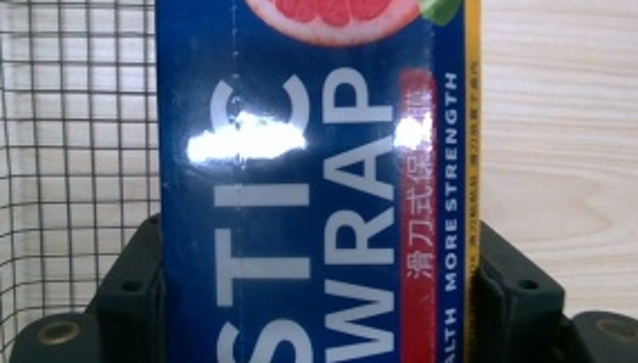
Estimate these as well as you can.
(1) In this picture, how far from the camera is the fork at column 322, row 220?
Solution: Not in this picture
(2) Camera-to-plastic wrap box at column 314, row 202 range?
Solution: 7.4 cm
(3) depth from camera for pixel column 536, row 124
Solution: 27.1 cm
